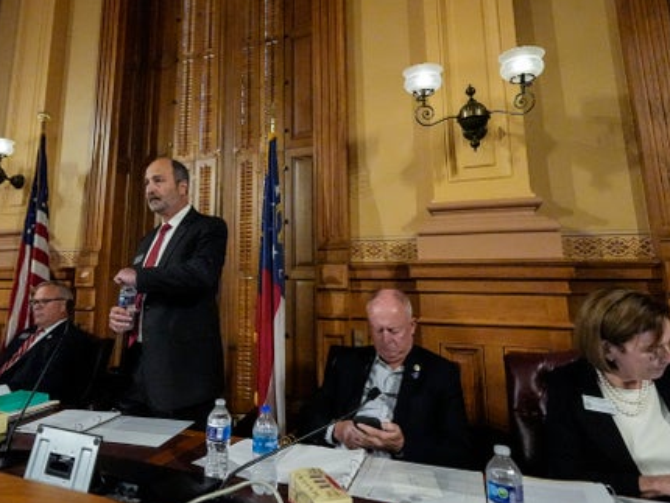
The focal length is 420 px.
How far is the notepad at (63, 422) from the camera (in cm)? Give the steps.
Edge pixels: (18, 429), (119, 414)
Real size ≈ 37.5 cm
Size in the image = sqrt((119 - 18)^2 + (429 - 414)^2) = 102 px
Depth = focal length * real size / size in the image = 420 * 37.5 / 102 = 154.4 cm
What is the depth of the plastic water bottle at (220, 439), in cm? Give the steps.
Edge pixels: (221, 398), (214, 480)
Real size ≈ 22.3 cm
Size in the image = sqrt((221 - 214)^2 + (480 - 398)^2) = 82 px
Depth = focal length * real size / size in the image = 420 * 22.3 / 82 = 114.2 cm
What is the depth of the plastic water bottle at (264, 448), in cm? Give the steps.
Edge pixels: (267, 403), (261, 494)
Real size ≈ 26.3 cm
Size in the image = sqrt((267 - 261)^2 + (494 - 403)^2) = 91 px
Depth = focal length * real size / size in the image = 420 * 26.3 / 91 = 121.4 cm
